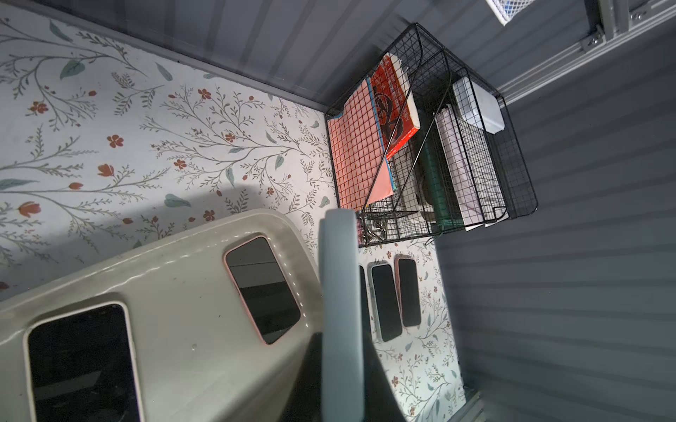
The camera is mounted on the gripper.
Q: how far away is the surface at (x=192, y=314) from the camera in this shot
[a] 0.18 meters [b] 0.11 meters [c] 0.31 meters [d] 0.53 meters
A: [c] 0.31 meters
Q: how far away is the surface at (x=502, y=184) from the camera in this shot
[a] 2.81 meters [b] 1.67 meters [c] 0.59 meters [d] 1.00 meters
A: [c] 0.59 meters
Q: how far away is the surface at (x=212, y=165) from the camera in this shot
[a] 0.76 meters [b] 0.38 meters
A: [b] 0.38 meters
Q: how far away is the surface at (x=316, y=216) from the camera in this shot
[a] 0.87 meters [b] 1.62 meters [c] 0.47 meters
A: [c] 0.47 meters
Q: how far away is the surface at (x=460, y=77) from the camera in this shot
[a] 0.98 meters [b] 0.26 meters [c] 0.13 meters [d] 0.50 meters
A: [d] 0.50 meters
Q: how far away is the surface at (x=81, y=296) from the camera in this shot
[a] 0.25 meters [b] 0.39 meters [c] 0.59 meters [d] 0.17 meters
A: [a] 0.25 meters
